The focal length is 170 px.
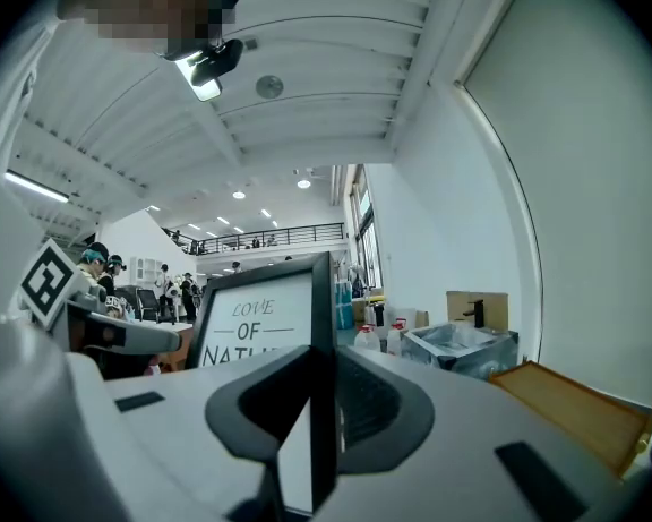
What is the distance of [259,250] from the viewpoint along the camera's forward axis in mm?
6220

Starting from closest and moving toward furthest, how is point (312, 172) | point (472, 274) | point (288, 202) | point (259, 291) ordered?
point (259, 291)
point (472, 274)
point (312, 172)
point (288, 202)

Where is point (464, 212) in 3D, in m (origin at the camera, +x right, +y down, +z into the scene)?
(0.967, -0.341, 0.959)

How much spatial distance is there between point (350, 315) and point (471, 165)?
2799 millimetres

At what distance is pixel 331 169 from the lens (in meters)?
5.270

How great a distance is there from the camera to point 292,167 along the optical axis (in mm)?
1860

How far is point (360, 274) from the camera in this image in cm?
524.2

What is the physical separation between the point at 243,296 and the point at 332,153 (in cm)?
209.7

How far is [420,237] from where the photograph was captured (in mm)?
1622

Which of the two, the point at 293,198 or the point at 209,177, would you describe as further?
the point at 293,198

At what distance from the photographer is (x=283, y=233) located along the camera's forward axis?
6322 mm

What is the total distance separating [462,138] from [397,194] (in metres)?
1.188

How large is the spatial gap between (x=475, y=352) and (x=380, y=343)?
4.684 ft

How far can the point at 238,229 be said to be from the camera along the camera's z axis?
243.18 inches

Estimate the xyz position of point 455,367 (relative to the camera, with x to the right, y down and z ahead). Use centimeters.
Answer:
(56.0, 46.3, 55.2)

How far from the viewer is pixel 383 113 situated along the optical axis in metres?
1.409

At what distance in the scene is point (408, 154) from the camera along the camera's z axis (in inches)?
60.93

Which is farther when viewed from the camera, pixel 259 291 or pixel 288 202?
pixel 288 202

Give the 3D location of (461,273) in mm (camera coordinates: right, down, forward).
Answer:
(1010, 94, 1062)

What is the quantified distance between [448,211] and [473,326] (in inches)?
34.09

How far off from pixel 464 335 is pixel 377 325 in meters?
1.127

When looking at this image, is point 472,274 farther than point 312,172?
No

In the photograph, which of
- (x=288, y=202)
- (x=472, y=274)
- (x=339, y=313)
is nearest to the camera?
(x=472, y=274)
